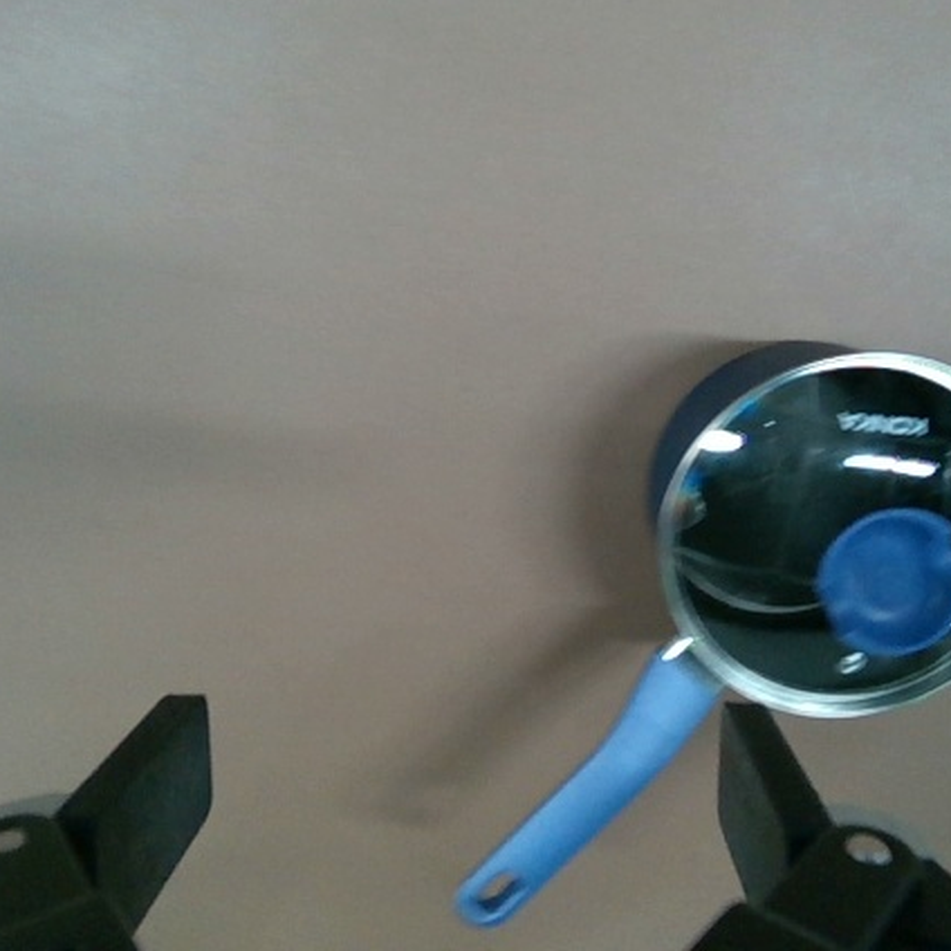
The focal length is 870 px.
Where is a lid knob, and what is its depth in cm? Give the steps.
Position in the image: (893, 579)
Endpoints: (863, 517), (926, 648)
Size in pixels = sqrt((926 - 863)**2 + (648 - 517)**2) = 145 px
Physical size ~ 5.7 cm
Depth = focal length * physical size / size in pixels = 870 * 5.7 / 145 = 34.2 cm
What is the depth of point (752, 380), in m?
0.38
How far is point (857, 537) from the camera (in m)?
0.34
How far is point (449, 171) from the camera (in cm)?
43.0
